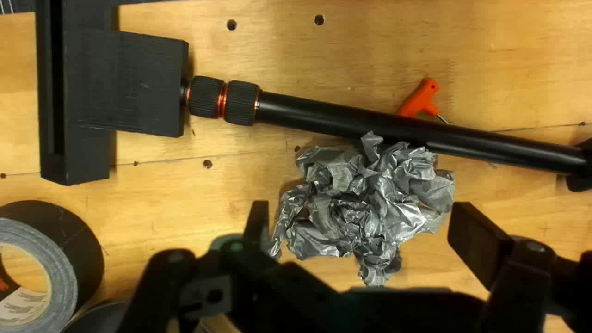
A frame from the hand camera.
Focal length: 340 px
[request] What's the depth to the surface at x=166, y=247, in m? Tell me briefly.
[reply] From the lens, the surface at x=166, y=247 is about 0.35 m away.
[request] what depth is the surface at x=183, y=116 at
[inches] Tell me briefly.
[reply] The distance between the lens and the surface at x=183, y=116 is 11 in.
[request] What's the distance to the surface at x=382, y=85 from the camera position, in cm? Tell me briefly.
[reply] In this image, the depth of the surface at x=382, y=85 is roughly 32 cm.
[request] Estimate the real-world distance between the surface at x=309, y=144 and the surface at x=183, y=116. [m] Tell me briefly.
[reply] A string stretched from the surface at x=309, y=144 to the surface at x=183, y=116 would measure 0.12 m.
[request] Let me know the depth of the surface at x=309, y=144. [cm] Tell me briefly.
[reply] Looking through the camera, the surface at x=309, y=144 is about 33 cm away.
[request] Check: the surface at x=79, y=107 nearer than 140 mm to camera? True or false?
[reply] false
